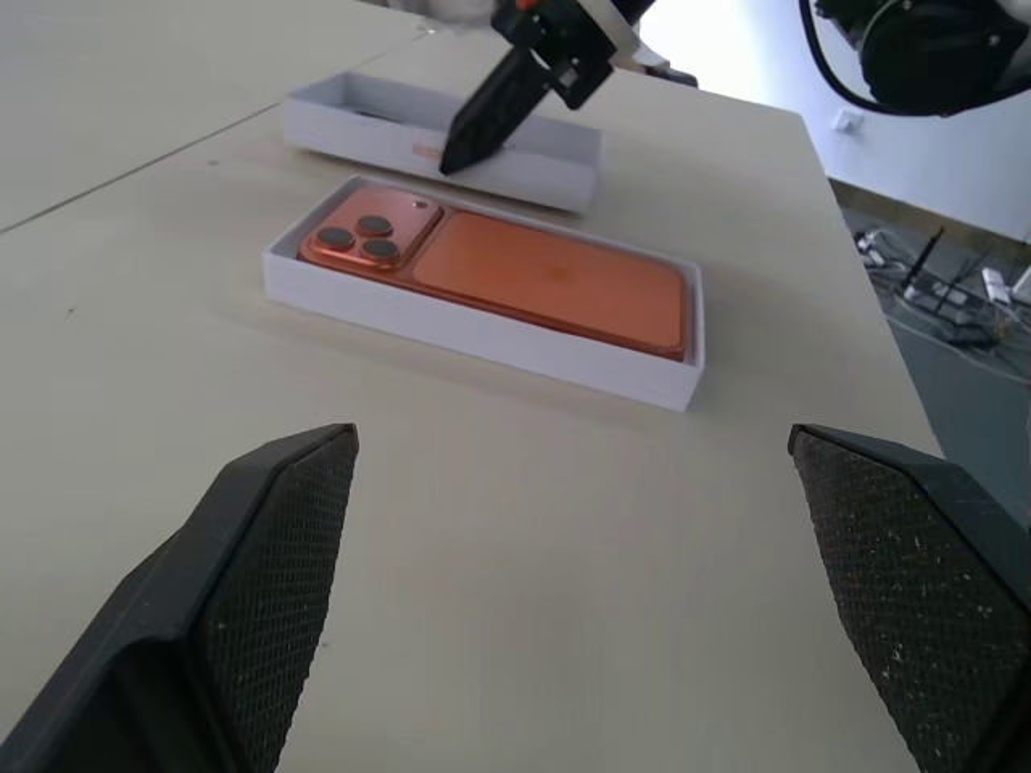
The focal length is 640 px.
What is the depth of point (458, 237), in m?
0.28
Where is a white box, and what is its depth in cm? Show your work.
Location: (356, 116)
Edges: (285, 100), (597, 174)
Size in the image = sqrt((597 - 285)^2 + (174 - 100)^2) = 321 px
Actual size ≈ 17.9 cm
Depth = focal length * actual size / size in the image = 640 * 17.9 / 321 = 35.7 cm
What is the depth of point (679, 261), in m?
0.30
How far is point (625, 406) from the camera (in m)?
0.24
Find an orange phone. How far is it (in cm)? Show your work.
Location: (571, 285)
Edges: (326, 218), (691, 318)
Size in the image = sqrt((691 - 326)^2 + (318 - 218)^2) = 378 px
Actual size ≈ 16.0 cm
Depth = focal length * actual size / size in the image = 640 * 16.0 / 378 = 27.1 cm
